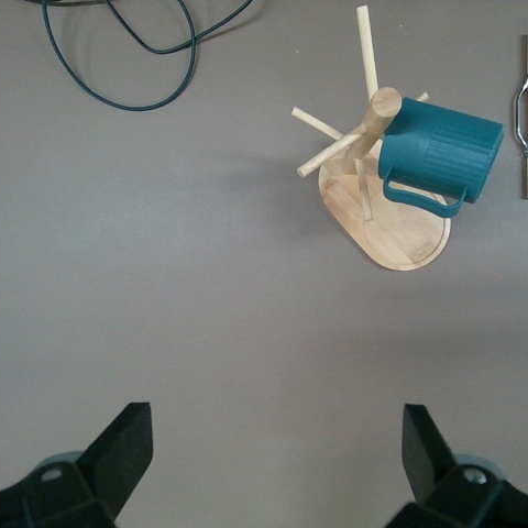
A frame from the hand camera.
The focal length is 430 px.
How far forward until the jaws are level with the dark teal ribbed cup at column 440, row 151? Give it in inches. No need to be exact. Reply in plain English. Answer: Ignoring sideways offset, the dark teal ribbed cup at column 440, row 151 is ahead of the fingertips along the gripper's pointing direction by 9 in.
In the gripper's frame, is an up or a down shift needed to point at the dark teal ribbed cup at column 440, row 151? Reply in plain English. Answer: In gripper coordinates, pointing straight at the dark teal ribbed cup at column 440, row 151 requires the gripper to move up.
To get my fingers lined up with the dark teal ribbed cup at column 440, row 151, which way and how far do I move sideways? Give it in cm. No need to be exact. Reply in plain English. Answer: The sideways correction needed to align the end effector with the dark teal ribbed cup at column 440, row 151 is 13 cm to the right.
